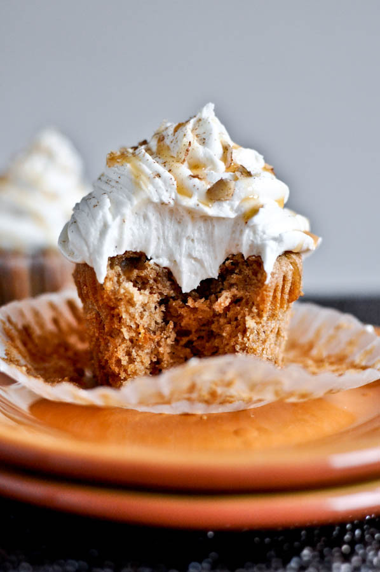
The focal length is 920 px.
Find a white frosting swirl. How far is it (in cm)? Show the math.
Position in the image: (185, 204)
Edge pixels: (72, 214), (286, 199)
Size in the image = √((286 − 72)² + (214 − 199)²) = 215 px
True size ≈ 6.0 cm
Distance from the camera = focal length × true size ÷ size in the image = 920 × 6.0 ÷ 215 = 25.7 cm
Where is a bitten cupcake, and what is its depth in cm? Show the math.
Position in the image: (185, 252)
Edge pixels: (118, 386), (234, 143)
Size in the image = √((234 − 118)² + (386 − 143)²) = 269 px
True size ≈ 7.7 cm
Distance from the camera = focal length × true size ÷ size in the image = 920 × 7.7 ÷ 269 = 26.3 cm
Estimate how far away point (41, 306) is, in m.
0.33
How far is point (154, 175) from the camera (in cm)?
25.8
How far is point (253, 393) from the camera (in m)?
0.24
